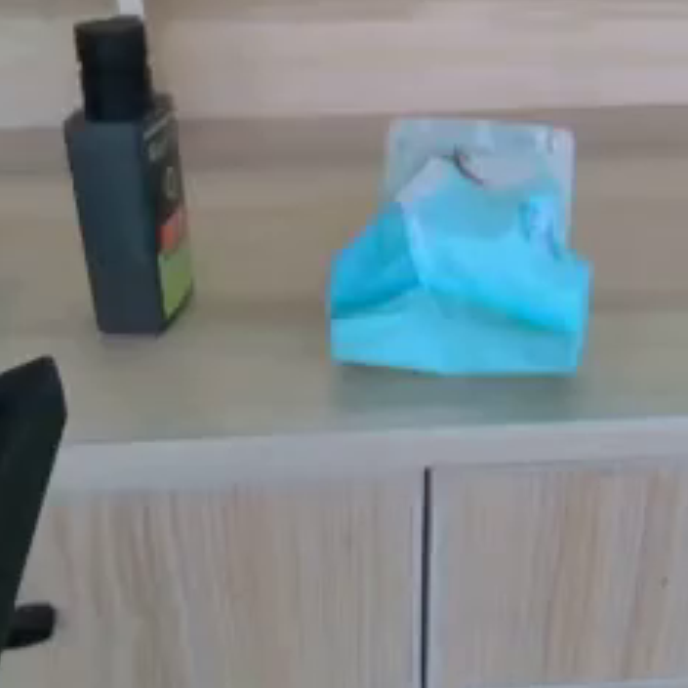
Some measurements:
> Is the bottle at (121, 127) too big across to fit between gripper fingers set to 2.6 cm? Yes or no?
yes
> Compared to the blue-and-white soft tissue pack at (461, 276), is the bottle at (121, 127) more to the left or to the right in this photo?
left
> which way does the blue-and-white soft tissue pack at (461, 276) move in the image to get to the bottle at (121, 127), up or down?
up
